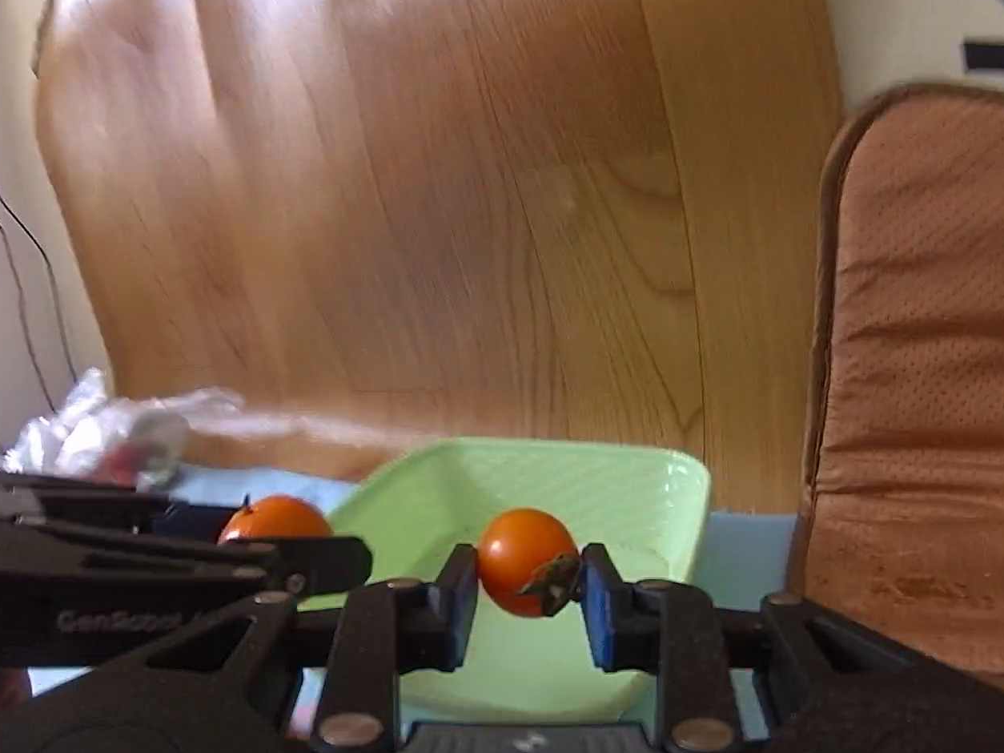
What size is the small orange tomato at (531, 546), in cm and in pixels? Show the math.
Actual size ≈ 2.5 cm
Edge pixels: (494, 600), (552, 516)
Size in pixels = √((552 - 494)² + (600 - 516)²) = 102 px
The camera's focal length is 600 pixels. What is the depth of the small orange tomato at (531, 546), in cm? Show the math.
Distance = focal length × actual size / size in pixels = 600 × 2.5 / 102 = 14.7 cm
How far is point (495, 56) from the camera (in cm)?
27.6
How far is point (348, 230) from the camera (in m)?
0.38
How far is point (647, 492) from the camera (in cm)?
29.4
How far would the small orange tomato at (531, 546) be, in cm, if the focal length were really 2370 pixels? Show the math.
Distance = focal length × actual size / size in pixels = 2370 × 2.5 / 102 = 58.1 cm
